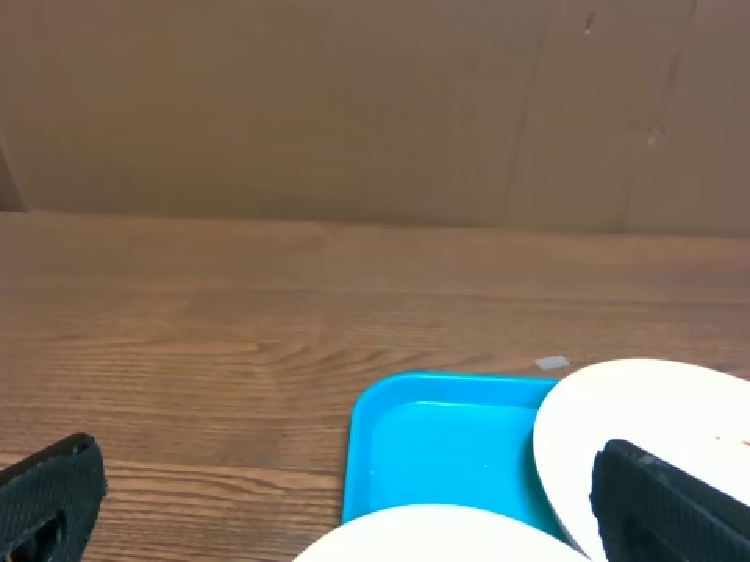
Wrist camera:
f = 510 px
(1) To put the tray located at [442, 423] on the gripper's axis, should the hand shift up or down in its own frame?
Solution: down
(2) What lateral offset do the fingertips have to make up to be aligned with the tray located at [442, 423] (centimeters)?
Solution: 6.1 centimeters to the right
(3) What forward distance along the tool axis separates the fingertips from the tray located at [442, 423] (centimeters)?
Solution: about 18.6 centimeters
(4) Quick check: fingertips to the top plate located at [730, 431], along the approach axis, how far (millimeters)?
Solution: about 166 millimeters
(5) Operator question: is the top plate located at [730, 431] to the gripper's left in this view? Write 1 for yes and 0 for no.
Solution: 0
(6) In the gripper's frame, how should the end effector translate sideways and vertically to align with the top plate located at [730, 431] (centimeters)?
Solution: 23.4 centimeters to the right, then 14.6 centimeters down
